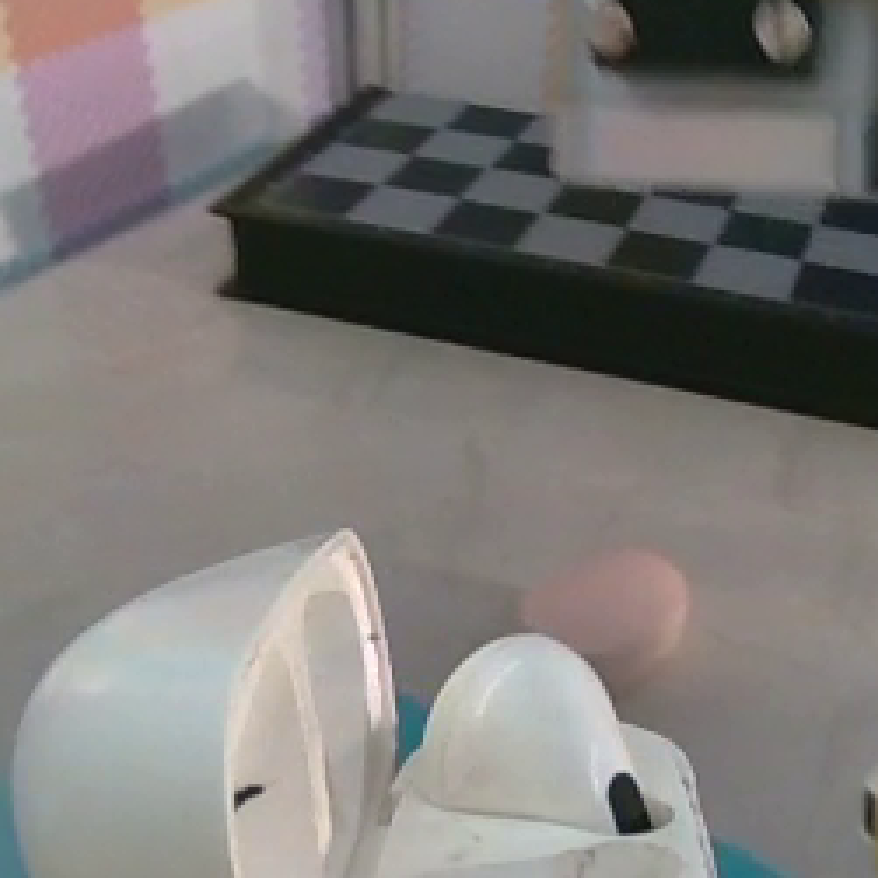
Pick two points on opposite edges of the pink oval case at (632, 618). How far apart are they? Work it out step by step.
Physical size ≈ 4.4 cm
Opposite edges: (563, 571), (676, 648)
Size in the image = √((676 − 563)² + (648 − 571)²) = 137 px
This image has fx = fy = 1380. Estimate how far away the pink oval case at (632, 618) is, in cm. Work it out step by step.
Depth = focal length × physical size ÷ size in the image = 1380 × 4.4 ÷ 137 = 44.3 cm
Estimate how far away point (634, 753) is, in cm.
9.2
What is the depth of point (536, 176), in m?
0.658
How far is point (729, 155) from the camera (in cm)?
15.5
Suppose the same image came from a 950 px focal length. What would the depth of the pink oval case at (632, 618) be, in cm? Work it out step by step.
Depth = focal length × physical size ÷ size in the image = 950 × 4.4 ÷ 137 = 30.5 cm
